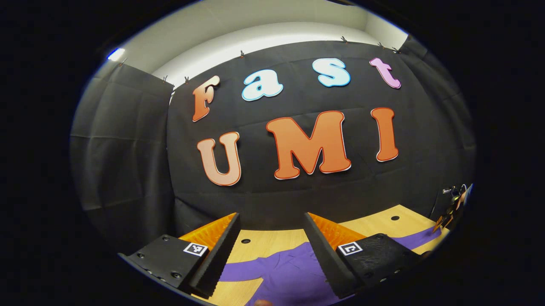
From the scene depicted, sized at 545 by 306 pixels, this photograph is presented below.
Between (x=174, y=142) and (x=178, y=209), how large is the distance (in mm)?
586

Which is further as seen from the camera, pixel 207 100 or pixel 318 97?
pixel 207 100

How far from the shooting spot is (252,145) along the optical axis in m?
0.68

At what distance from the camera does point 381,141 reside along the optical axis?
52.1cm

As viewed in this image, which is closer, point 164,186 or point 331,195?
point 331,195

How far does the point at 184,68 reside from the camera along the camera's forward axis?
2.806 feet

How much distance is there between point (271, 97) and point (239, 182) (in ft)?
1.80

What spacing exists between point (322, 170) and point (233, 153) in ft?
1.53

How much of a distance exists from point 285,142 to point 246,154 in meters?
0.21

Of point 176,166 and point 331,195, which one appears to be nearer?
point 331,195

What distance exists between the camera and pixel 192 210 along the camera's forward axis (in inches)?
31.60

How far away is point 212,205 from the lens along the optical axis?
0.77 meters

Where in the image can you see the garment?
[285, 272]

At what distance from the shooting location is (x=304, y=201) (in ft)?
2.13

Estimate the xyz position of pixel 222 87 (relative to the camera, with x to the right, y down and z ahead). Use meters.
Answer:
(-0.330, -0.505, 0.736)

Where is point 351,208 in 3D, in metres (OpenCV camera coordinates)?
(0.435, 0.331, 0.615)

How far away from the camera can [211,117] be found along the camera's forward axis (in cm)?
75.1

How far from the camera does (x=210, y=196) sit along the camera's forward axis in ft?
2.52
